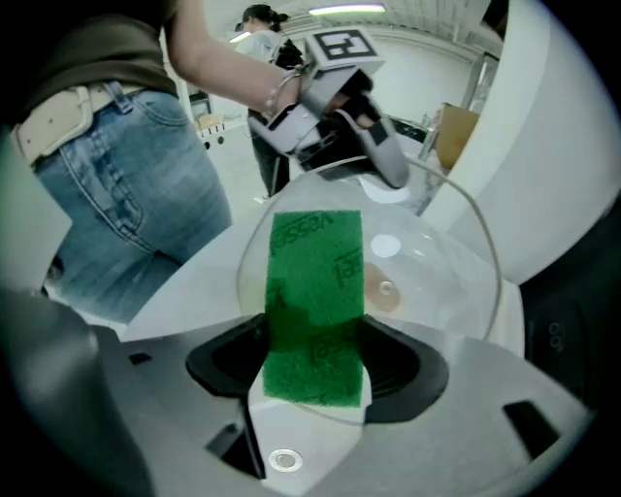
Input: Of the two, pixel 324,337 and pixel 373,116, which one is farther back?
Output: Pixel 373,116.
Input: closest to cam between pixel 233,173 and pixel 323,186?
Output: Pixel 323,186, I think.
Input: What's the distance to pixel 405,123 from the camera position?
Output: The camera is 814 mm from pixel 405,123.
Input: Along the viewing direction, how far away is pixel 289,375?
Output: Estimated at 76 mm.
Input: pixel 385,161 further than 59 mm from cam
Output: yes
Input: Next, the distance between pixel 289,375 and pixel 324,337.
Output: The distance is about 36 mm.
